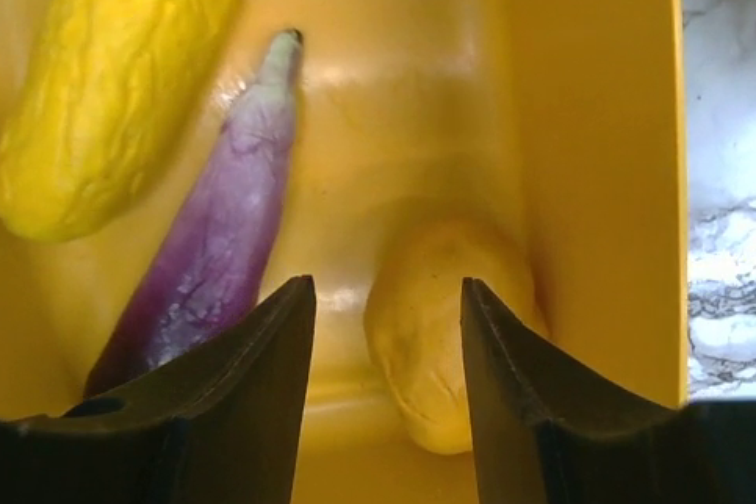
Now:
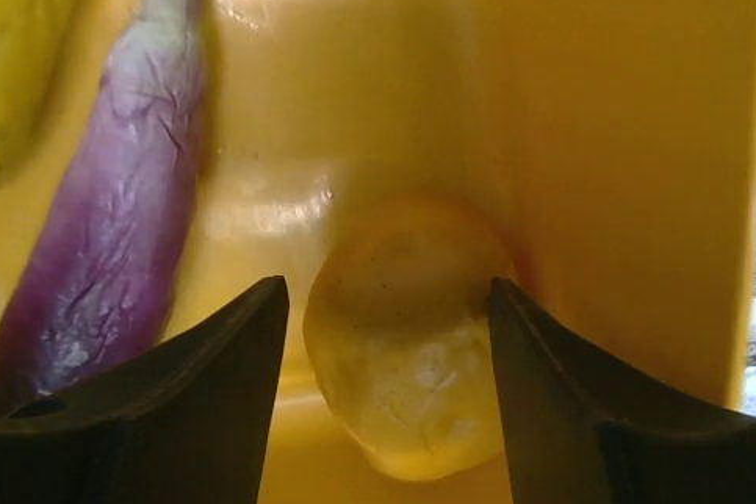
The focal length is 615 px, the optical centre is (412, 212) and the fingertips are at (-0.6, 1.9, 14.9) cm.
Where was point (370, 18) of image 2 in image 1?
[419, 90]
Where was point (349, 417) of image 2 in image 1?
[403, 386]
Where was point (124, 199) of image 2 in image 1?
[235, 214]
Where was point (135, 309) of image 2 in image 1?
[232, 303]
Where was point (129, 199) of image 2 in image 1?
[239, 214]
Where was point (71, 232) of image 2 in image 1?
[191, 239]
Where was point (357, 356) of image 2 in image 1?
[411, 331]
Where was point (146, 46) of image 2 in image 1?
[259, 101]
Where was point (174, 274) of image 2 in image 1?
[262, 276]
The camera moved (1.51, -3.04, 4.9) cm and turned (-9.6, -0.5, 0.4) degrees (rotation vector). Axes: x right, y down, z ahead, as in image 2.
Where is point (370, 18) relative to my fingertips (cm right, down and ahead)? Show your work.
Match in image 1: (419, 90)
Lens distortion: small
With the camera's turn undone = (419, 90) rotated by (9.6, 0.5, -0.4) degrees = (424, -22)
Shift in x = 424 - 370 = 54 px
Pixels from centre = 424 - 412 = 12 px
Depth = (focal length * move right - pixels from centre * move ahead) / shift = (615 * 1.51 - 12 * 4.9) / 54 = (928.65 - 58.8) / 54 = 869.85 / 54 = 16.1 cm
Right of the camera = (x - centre x) * depth / focal length = (370 - 412) * 16.1 / 615 = -1.1 cm
Down from the camera = (y - centre y) * depth / focal length = (18 - 212) * 16.1 / 615 = -5.1 cm
From the fingertips = (right, down, depth) - fingertips = (-1.1, -5.1, 16.1) - (-0.6, 1.9, 14.9) = (-0.5, -7.0, 1.2) cm
Between the fingers? no
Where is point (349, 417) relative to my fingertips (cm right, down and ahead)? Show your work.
Match in image 1: (403, 386)
Lens distortion: small
With the camera's turn undone = (403, 386) rotated by (9.6, 0.5, -0.4) degrees = (409, 279)
Shift in y = 279 - 417 = -138 px
Pixels from centre = 279 - 212 = 67 px
Depth = (focal length * move down - pixels from centre * move ahead) / shift = (615 * (-3.04) - 67 * 4.9) / (-138) = (-1869.6 - 328.3) / (-138) = -2197.9 / (-138) = 15.9 cm
Right of the camera = (x - centre x) * depth / focal length = (349 - 412) * 15.9 / 615 = -1.6 cm
Down from the camera = (y - centre y) * depth / focal length = (417 - 212) * 15.9 / 615 = 5.3 cm
From the fingertips = (right, down, depth) - fingertips = (-1.6, 5.3, 15.9) - (-0.6, 1.9, 14.9) = (-1.0, 3.4, 1.0) cm
Between the fingers? no
